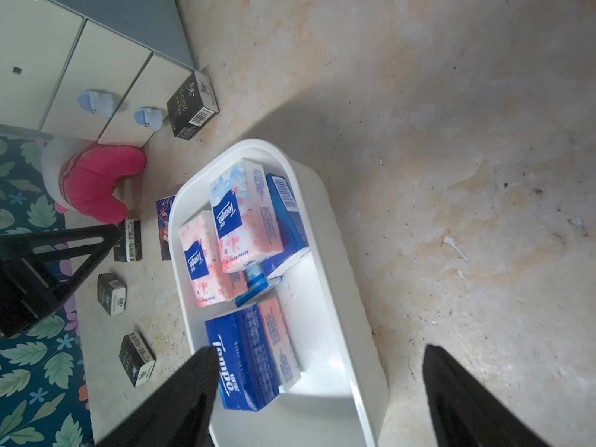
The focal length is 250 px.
Would a 4.8cm advance of the TCP along its approach vector fall short of the white shallow plastic tray seen at (330,410)?
A) No
B) Yes
B
Is it a move to the right to line the TCP up with the white shallow plastic tray seen at (330,410)?
A) Yes
B) No
A
